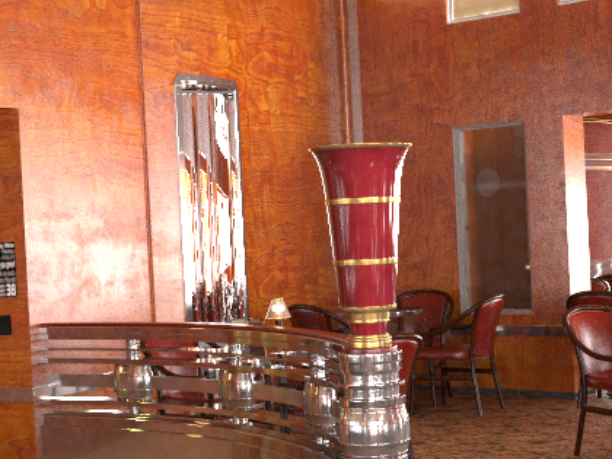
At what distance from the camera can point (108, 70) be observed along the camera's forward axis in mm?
7844

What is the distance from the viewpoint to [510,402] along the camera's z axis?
922 cm

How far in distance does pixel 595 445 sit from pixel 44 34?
390 centimetres

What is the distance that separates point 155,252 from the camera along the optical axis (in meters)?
8.13

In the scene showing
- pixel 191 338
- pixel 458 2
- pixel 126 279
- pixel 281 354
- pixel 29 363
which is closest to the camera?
pixel 281 354

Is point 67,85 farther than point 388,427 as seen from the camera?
Yes

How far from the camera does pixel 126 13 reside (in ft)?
26.3

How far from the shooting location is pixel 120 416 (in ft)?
22.8

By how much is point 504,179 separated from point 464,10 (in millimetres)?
1344

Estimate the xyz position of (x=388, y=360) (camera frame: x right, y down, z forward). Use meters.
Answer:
(0.31, 0.49, 4.77)

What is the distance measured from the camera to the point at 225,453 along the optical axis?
6308 millimetres

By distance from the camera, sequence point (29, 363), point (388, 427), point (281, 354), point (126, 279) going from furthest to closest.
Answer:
point (126, 279) → point (29, 363) → point (281, 354) → point (388, 427)

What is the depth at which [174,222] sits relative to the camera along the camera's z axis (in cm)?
825

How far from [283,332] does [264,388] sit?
0.39 metres

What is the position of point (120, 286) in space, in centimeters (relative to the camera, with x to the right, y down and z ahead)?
(-111, 34, 785)

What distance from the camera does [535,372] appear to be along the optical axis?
9455 mm

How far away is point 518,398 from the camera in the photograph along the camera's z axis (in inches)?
371

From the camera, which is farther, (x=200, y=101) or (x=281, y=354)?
(x=200, y=101)

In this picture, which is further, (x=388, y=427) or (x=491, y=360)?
(x=491, y=360)

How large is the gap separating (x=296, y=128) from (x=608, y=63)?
2.38 meters

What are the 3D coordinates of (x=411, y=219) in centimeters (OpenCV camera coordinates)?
(83, -8, 1015)

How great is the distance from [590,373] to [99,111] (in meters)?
3.24

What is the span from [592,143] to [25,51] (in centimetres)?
452
